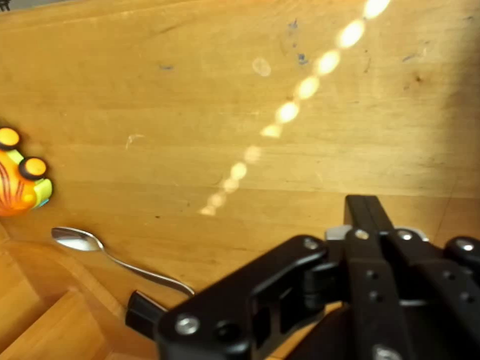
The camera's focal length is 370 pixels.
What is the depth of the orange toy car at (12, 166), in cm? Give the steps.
Real size ≈ 10.2 cm
Endpoints: (12, 129), (12, 214)
Size in the image = 214 − 129 = 85 px
Distance from the camera = focal length × real size / size in the image = 370 × 10.2 / 85 = 44.4 cm
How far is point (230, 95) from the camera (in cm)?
33.4
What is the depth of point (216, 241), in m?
0.437
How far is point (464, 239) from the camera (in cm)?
12.3
